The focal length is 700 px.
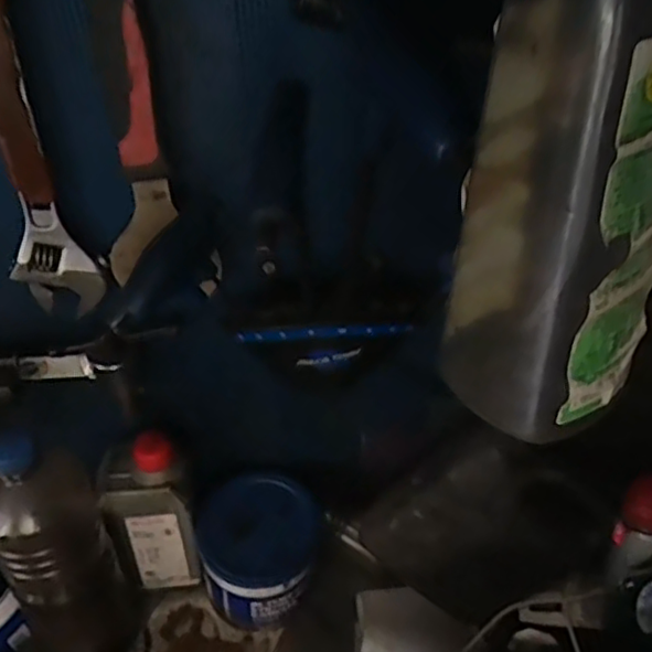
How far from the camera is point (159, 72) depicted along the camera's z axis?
0.42 meters

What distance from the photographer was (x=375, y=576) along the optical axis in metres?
0.65

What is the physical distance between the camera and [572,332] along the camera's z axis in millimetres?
211

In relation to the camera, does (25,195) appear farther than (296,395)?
No

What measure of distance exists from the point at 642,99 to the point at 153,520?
1.665 feet

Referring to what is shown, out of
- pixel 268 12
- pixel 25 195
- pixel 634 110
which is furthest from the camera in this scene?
pixel 25 195

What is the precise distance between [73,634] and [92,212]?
12.88 inches

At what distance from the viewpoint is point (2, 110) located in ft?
1.33

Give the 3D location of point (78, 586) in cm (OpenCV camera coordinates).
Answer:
(-18.5, 19.4, 53.1)

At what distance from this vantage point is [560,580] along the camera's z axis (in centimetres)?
57.1

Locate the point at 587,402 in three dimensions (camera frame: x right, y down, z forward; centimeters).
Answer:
(8.5, 2.5, 23.2)

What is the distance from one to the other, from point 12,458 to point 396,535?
0.30 m

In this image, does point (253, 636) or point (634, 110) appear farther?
point (253, 636)

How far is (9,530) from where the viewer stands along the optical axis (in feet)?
1.48

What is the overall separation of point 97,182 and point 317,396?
0.25 metres

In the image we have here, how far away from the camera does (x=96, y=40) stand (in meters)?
0.39

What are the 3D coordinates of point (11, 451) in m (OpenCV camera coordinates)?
(-0.196, 0.078, 0.438)

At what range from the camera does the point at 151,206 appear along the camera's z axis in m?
0.46

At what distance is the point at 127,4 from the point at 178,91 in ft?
0.20

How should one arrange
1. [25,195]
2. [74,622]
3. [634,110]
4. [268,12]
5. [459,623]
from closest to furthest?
[634,110]
[268,12]
[25,195]
[74,622]
[459,623]

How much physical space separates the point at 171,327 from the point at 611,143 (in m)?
0.40

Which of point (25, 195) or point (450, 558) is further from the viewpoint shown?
point (450, 558)

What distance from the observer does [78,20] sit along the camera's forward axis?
0.38 metres
